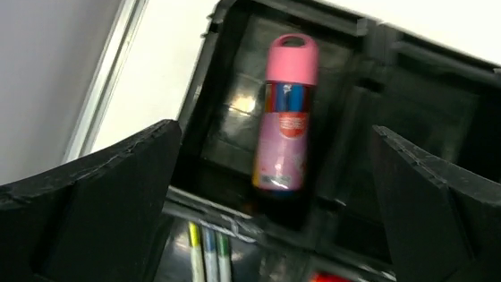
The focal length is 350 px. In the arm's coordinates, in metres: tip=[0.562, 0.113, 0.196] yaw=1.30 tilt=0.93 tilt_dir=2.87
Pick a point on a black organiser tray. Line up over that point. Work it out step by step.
Black organiser tray: at (456, 104)
Where the gripper would land: (279, 120)
Error right in the picture ≈ 0.165 m
Error up in the picture ≈ 0.014 m
Picture right, in the arm's axes = (cos(yaw), sin(yaw)) = (cos(1.30), sin(1.30)) = (0.267, 0.964)
Picture up, in the arm's axes = (-sin(yaw), cos(yaw)) = (-0.964, 0.267)
Move = error right × picture right + error up × picture up = 0.165 × (0.267, 0.964) + 0.014 × (-0.964, 0.267) = (0.031, 0.163) m
Target = tip + move = (0.562, 0.113) + (0.031, 0.163) = (0.593, 0.276) m
Length of the move = √(0.031² + 0.163²) = 0.166 m
Lined up before moving (within 0.02 m)? 0.166 ≥ 0.02, so no
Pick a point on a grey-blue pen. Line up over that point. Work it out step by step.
Grey-blue pen: at (209, 241)
Where the gripper would land: (279, 120)
Error right in the picture ≈ -0.064 m
Error up in the picture ≈ -0.113 m
Picture right, in the arm's axes = (cos(yaw), sin(yaw)) = (cos(1.30), sin(1.30)) = (0.267, 0.964)
Picture up, in the arm's axes = (-sin(yaw), cos(yaw)) = (-0.964, 0.267)
Move = error right × picture right + error up × picture up = -0.064 × (0.267, 0.964) + (-0.113) × (-0.964, 0.267) = (0.092, -0.092) m
Target = tip + move = (0.562, 0.113) + (0.092, -0.092) = (0.654, 0.021) m
Length of the move = √(0.092² + (-0.092)²) = 0.130 m
Lined up before moving (within 0.02 m)? 0.130 ≥ 0.02, so no
